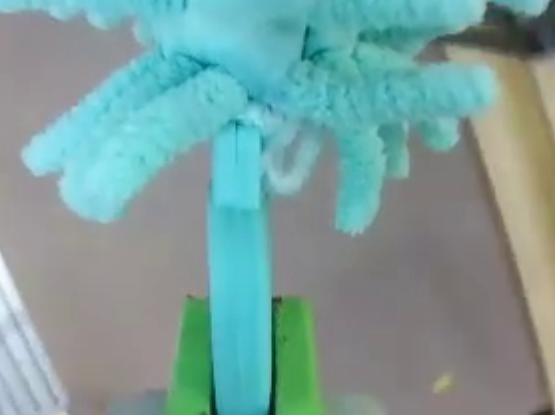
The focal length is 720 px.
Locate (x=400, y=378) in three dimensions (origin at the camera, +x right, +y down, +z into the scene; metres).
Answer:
(0.115, 0.160, 0.658)

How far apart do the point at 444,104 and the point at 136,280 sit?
22.20 inches

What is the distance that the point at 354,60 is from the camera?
114 millimetres

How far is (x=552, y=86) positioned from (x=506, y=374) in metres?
0.466

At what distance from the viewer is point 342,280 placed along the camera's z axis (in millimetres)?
636

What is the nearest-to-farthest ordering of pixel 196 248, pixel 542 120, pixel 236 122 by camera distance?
pixel 236 122
pixel 542 120
pixel 196 248

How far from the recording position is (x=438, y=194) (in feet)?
1.997

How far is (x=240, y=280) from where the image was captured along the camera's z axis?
0.366 ft

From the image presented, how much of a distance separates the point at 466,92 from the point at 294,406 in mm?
58

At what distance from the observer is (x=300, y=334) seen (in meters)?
0.126

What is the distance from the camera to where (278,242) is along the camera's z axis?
62.9 cm

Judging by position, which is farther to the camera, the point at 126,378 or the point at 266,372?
the point at 126,378

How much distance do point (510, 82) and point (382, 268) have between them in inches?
9.82

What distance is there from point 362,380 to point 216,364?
22.52 inches

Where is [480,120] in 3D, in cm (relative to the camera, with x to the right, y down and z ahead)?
(12.6, -5.2, 43.3)

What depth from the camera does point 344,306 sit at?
25.29 inches

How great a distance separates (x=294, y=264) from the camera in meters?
0.635

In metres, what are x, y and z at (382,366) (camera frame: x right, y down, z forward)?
(0.098, 0.148, 0.656)

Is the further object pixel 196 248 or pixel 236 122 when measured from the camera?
pixel 196 248

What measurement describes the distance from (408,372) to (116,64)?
15.09 inches

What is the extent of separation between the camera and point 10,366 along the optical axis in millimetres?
846

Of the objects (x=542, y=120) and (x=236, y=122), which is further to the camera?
(x=542, y=120)

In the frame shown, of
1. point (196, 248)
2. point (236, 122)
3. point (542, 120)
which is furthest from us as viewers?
point (196, 248)
